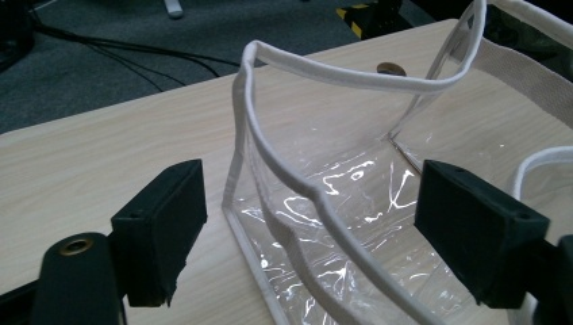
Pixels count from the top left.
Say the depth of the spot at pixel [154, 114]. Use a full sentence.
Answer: From the lens, the spot at pixel [154, 114] is about 38.4 cm away.
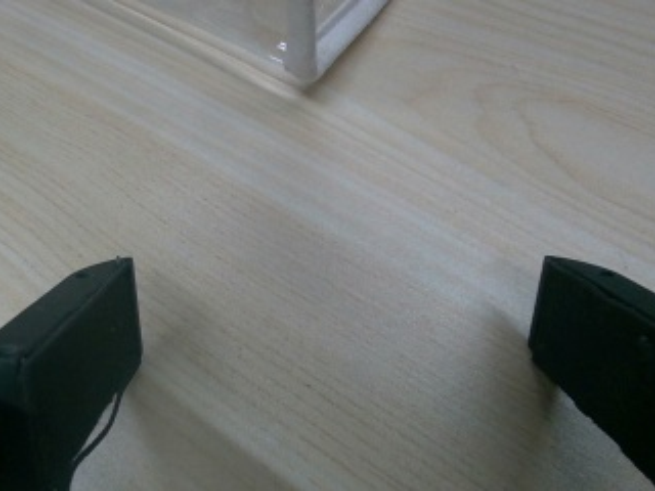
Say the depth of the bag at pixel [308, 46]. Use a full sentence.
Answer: From the lens, the bag at pixel [308, 46] is about 12.0 cm away.
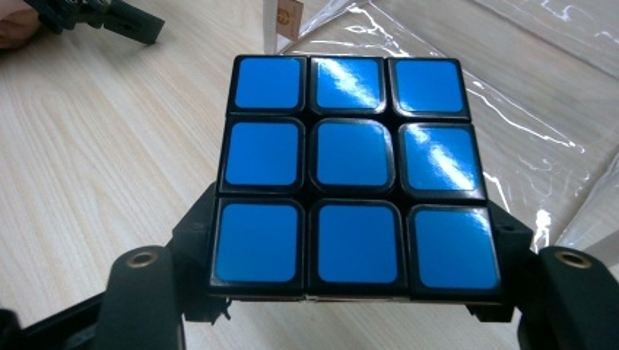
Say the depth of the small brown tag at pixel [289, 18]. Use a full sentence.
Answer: From the lens, the small brown tag at pixel [289, 18] is about 22.4 cm away.
